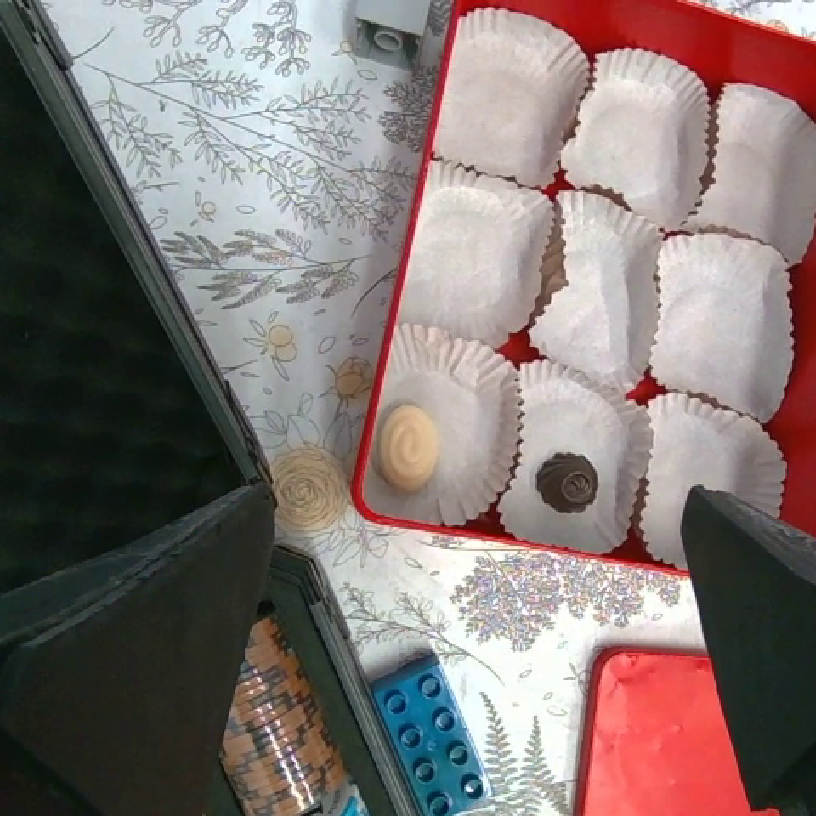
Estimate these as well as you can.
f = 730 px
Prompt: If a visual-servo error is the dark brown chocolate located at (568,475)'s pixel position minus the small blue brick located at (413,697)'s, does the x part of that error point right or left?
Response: right

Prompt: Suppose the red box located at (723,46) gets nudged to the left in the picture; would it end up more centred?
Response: yes

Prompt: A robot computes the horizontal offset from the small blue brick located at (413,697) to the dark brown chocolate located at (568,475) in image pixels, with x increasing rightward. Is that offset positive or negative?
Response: positive

